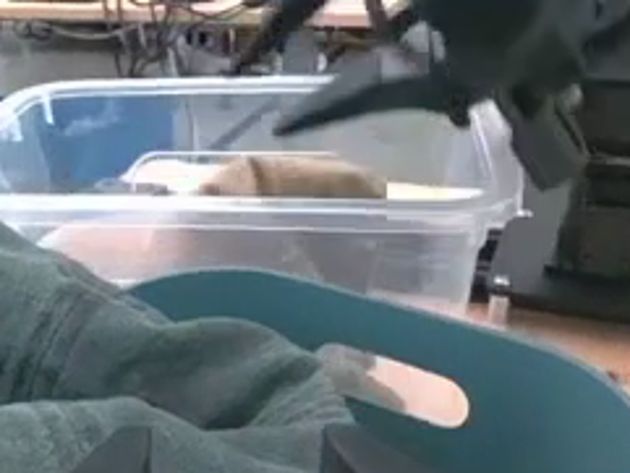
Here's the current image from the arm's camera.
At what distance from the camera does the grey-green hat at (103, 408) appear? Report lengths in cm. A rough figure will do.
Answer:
It's 17 centimeters away.
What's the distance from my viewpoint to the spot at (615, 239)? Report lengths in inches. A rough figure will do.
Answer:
Estimated at 21 inches.
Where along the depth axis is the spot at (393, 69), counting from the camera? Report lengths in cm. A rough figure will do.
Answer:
Somewhere near 35 centimeters.
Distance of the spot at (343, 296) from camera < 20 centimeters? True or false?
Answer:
false
